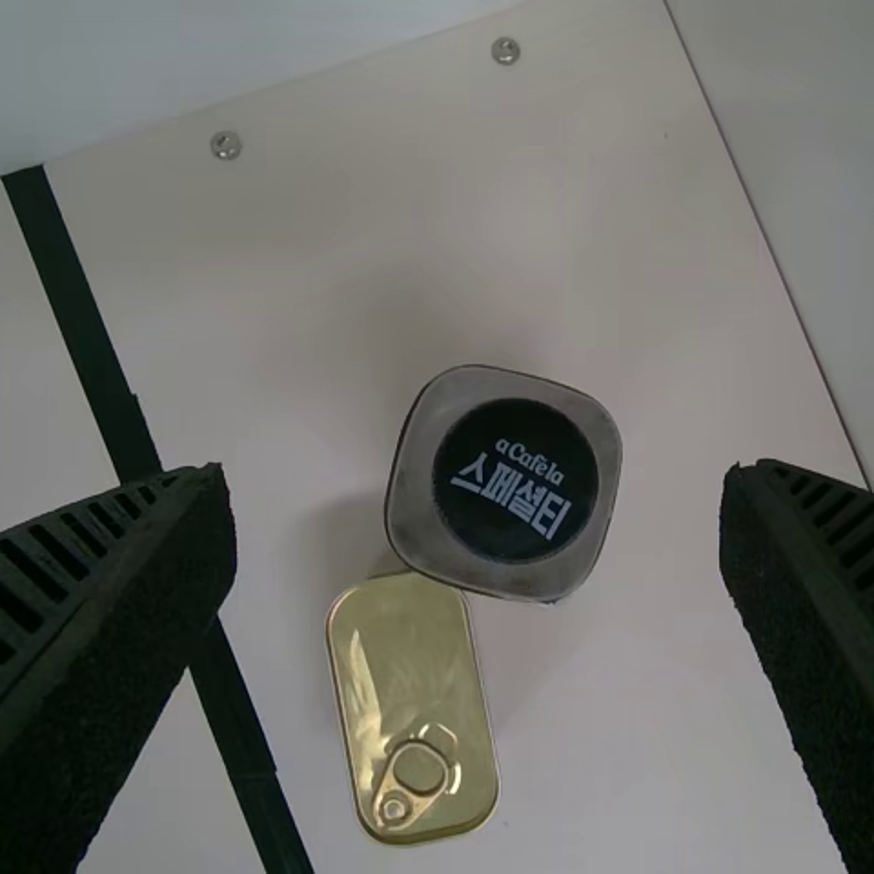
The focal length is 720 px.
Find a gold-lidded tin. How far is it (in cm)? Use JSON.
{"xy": [421, 751], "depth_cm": 27.3}
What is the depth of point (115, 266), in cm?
32.2
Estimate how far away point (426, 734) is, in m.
0.27
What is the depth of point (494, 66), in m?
0.34
